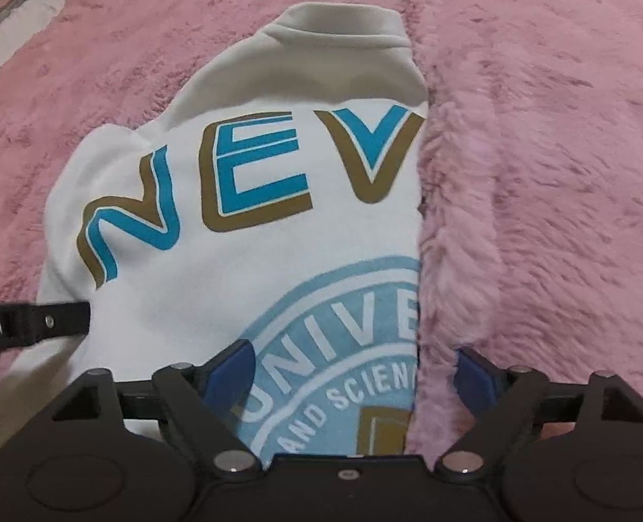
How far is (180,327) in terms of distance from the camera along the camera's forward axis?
14.3 centimetres

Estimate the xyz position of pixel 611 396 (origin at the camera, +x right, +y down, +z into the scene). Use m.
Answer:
(0.069, 0.033, 0.070)

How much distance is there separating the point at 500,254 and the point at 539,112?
0.295 ft

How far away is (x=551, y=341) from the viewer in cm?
12.1

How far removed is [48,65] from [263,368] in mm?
631

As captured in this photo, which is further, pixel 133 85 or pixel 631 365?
pixel 133 85

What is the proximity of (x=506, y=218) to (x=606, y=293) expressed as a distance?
5.3 cm

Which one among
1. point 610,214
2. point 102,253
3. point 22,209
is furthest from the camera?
point 22,209

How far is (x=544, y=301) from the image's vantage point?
12.8 centimetres

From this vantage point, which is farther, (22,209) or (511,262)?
(22,209)

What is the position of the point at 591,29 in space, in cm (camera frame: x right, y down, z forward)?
(18.7, -16.4, 18.7)

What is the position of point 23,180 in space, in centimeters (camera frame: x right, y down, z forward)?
(-28.1, -7.5, 28.0)

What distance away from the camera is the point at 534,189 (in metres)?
0.152

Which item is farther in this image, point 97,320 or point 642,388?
point 97,320

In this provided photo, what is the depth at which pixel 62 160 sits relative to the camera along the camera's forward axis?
0.268 metres

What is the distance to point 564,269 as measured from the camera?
132 millimetres

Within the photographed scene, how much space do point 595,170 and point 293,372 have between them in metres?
0.159

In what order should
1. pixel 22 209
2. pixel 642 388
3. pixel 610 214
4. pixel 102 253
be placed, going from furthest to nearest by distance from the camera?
pixel 22 209
pixel 102 253
pixel 610 214
pixel 642 388

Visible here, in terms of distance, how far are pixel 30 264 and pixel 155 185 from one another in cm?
13.1

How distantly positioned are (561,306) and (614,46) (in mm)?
199

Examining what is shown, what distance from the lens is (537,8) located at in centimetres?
21.1

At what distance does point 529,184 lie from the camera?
0.154 m

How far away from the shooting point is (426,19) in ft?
0.729
